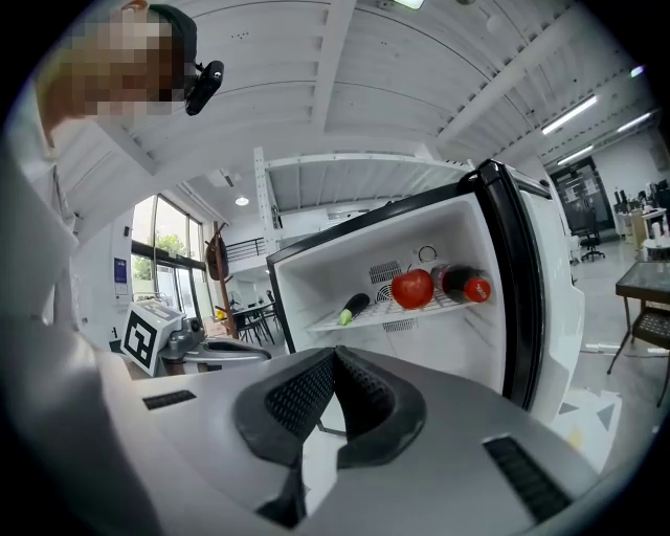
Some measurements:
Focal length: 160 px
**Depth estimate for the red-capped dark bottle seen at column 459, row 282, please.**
18.9cm

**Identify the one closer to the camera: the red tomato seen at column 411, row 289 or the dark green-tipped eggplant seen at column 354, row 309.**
The red tomato

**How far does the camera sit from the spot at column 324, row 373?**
9.1cm

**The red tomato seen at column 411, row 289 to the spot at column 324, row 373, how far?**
21.8cm

